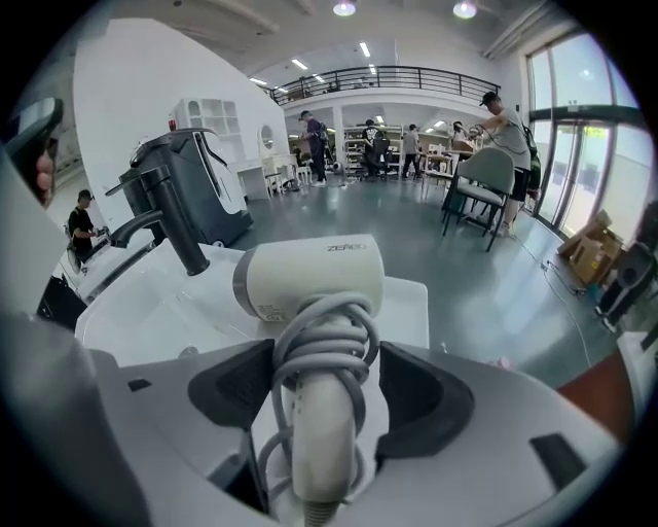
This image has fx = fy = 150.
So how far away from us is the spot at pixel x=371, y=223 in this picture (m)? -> 1.386 meters
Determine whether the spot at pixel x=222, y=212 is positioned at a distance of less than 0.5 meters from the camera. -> No
